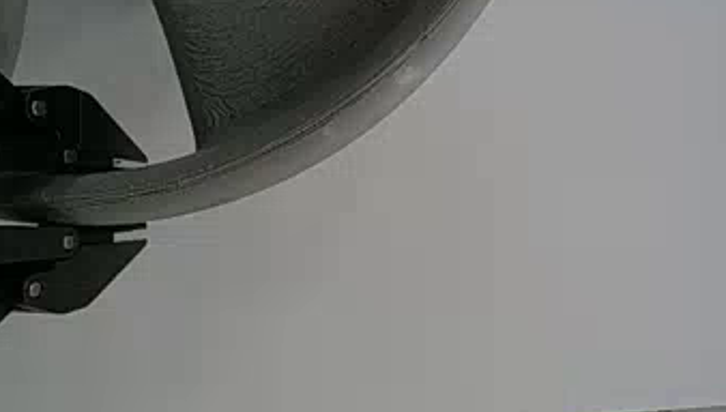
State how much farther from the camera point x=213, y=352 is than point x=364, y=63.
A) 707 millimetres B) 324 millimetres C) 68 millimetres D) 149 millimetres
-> D) 149 millimetres
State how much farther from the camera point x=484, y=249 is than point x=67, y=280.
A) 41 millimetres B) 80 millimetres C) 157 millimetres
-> C) 157 millimetres
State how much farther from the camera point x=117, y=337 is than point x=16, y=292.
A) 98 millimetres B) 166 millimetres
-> B) 166 millimetres
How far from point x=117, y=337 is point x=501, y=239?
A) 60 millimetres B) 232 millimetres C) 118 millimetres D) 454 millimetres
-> B) 232 millimetres
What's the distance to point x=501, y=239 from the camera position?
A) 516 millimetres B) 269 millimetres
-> B) 269 millimetres
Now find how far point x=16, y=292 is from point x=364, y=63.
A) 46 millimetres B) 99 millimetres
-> B) 99 millimetres
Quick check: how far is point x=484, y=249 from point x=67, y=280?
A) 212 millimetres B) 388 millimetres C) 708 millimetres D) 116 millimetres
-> A) 212 millimetres
